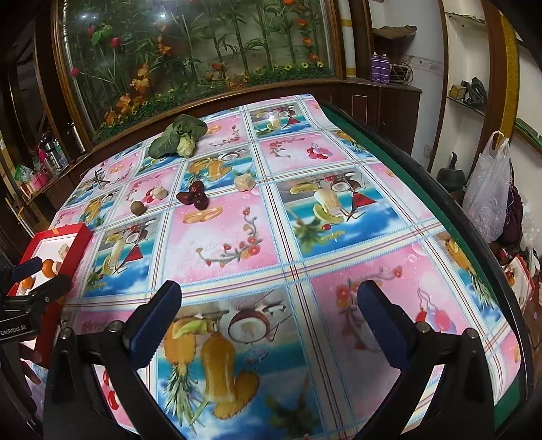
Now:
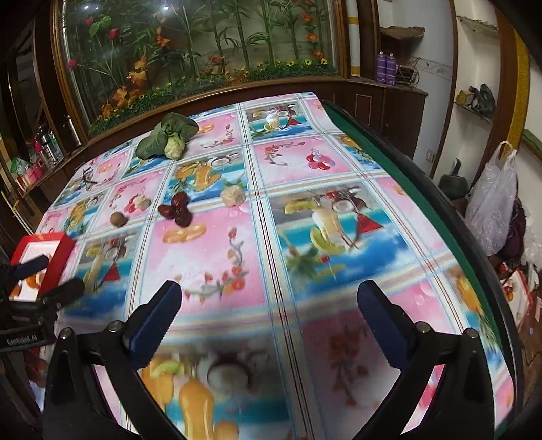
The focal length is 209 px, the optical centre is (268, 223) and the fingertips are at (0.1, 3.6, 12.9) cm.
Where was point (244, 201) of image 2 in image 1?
[255, 186]
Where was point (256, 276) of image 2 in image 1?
[269, 243]
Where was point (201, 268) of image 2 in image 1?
[219, 240]
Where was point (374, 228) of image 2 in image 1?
[368, 203]
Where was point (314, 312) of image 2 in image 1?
[321, 269]
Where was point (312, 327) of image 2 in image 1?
[320, 281]
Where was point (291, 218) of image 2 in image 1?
[296, 198]
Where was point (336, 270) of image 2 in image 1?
[337, 235]
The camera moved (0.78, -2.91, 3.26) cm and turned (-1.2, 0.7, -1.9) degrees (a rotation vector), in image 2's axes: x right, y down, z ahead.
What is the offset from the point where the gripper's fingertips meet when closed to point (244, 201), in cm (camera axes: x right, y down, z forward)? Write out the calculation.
Same point in image 1: (255, 186)
Lens distortion: small
With the camera's turn undone = (255, 186) rotated by (1.2, -0.7, 1.9) degrees = (254, 181)
Parallax in y = 181 - 201 = -20 px
Pixels from centre = 181 - 223 = -42 px
Depth = (focal length * move down - pixels from centre * move ahead) / parallax = (209 * (-2.91) - (-42) * 3.26) / (-20) = (-608.19 - (-136.92)) / (-20) = -471.27 / (-20) = 23.6 cm
Right of the camera = (x - centre x) * depth / focal length = (244 - 268) * 23.6 / 209 = -2.7 cm
Down from the camera = (y - centre y) * depth / focal length = (201 - 223) * 23.6 / 209 = -2.5 cm
Offset = (right, down, depth) - fingertips = (-2.7, -2.5, 23.6) - (0.1, 3.6, 12.9) = (-2.8, -6.1, 10.7) cm
If I closed now, would that point be between the fingertips? no
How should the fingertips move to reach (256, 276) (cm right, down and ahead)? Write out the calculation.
Same point in image 1: (269, 243)
Lens distortion: small
With the camera's turn undone = (269, 243) rotated by (1.2, -0.7, 1.9) degrees = (266, 239)
Parallax in y = 239 - 276 = -37 px
Pixels from centre = 239 - 223 = 16 px
Depth = (focal length * move down - pixels from centre * move ahead) / parallax = (209 * (-2.91) - 16 * 3.26) / (-37) = (-608.19 - 52.16) / (-37) = -660.35 / (-37) = 17.8 cm
Right of the camera = (x - centre x) * depth / focal length = (256 - 268) * 17.8 / 209 = -1.0 cm
Down from the camera = (y - centre y) * depth / focal length = (276 - 223) * 17.8 / 209 = 4.5 cm
Offset = (right, down, depth) - fingertips = (-1.0, 4.5, 17.8) - (0.1, 3.6, 12.9) = (-1.1, 0.9, 4.9) cm
If I closed now, would that point be between the fingertips? no
